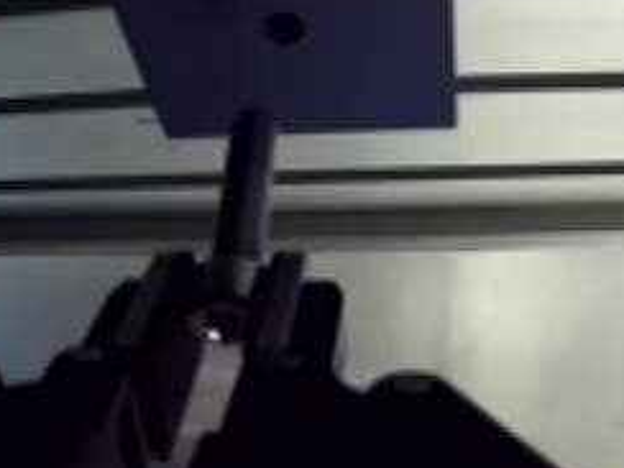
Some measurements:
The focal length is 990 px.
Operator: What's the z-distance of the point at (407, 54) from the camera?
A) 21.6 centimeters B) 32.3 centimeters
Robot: A)
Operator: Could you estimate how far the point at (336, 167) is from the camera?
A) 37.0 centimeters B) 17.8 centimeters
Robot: A)
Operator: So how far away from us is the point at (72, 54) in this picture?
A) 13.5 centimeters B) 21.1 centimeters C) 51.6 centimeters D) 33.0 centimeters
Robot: D)
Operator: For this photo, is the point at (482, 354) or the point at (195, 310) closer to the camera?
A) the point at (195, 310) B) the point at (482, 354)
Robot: A)
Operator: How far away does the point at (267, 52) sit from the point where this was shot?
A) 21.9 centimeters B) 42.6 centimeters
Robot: A)
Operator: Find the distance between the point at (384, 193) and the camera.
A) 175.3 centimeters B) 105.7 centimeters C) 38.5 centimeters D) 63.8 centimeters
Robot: C)
